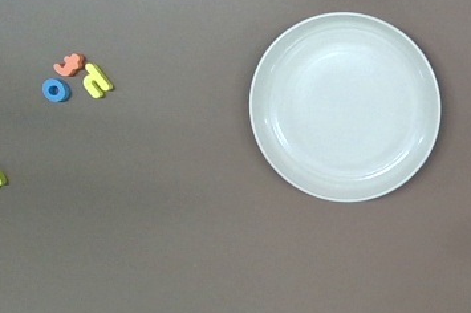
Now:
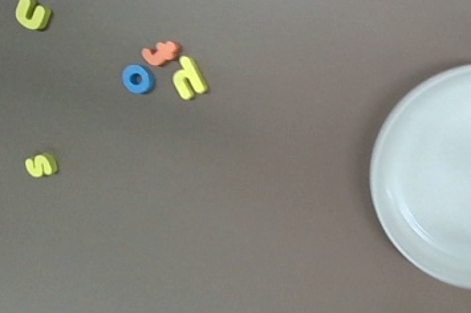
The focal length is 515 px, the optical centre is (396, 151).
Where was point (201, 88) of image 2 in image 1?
[107, 86]
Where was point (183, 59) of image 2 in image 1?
[88, 65]
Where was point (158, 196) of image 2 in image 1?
[93, 185]
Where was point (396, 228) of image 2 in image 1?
[285, 167]
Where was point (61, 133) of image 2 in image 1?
[3, 149]
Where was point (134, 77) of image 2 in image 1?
[52, 89]
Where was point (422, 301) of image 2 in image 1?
[325, 227]
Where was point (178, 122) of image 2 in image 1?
[96, 119]
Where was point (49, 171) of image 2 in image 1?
[0, 183]
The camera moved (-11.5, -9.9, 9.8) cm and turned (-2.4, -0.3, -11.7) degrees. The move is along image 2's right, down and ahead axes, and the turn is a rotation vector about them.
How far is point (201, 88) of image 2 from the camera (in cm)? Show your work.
Match in image 1: (107, 86)
Lens distortion: small
Corrected for the turn = (107, 86) rotated by (2.4, 0.3, 11.7) degrees = (130, 7)
Shift in y = 7 - 88 = -81 px
Pixels from centre = 7 - 151 = -144 px
Depth = (focal length × move down - pixels from centre × move ahead) / shift = (515 × (-9.9) - (-144) × 9.8) / (-81) = (-5098.5 - (-1411.2)) / (-81) = -3687.3 / (-81) = 45.5 cm
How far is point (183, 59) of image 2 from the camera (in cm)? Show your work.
Match in image 1: (88, 65)
Lens distortion: small
Corrected for the turn = (88, 65) rotated by (2.4, 0.3, 11.7) degrees = (115, -18)
Shift in y = -18 - 59 = -77 px
Pixels from centre = -18 - 151 = -169 px
Depth = (focal length × move down - pixels from centre × move ahead) / shift = (515 × (-9.9) - (-169) × 9.8) / (-77) = (-5098.5 - (-1656.2)) / (-77) = -3442.3 / (-77) = 44.7 cm
